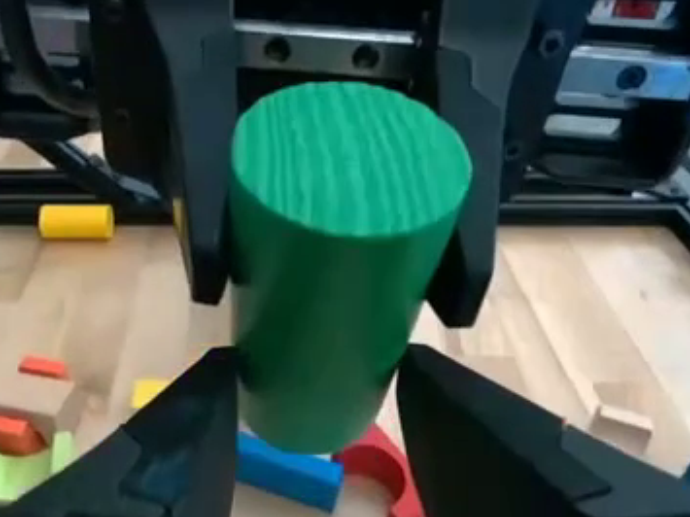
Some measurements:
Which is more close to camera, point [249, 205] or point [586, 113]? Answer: point [249, 205]
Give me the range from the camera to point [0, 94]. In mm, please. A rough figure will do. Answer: 156
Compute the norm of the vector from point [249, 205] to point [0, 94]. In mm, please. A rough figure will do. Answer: 119
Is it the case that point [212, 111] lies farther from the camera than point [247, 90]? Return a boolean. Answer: False
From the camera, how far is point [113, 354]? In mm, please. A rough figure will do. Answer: 442
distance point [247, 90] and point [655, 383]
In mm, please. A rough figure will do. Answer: 416
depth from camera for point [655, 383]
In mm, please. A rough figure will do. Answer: 473
